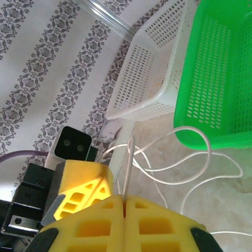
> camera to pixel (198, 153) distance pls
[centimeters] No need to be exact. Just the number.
37
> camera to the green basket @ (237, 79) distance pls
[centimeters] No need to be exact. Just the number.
39
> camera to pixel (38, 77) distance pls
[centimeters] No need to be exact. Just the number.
70
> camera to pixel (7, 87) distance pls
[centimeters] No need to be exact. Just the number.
65
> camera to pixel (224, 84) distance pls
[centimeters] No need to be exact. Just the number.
39
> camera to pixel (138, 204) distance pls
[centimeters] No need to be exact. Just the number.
8
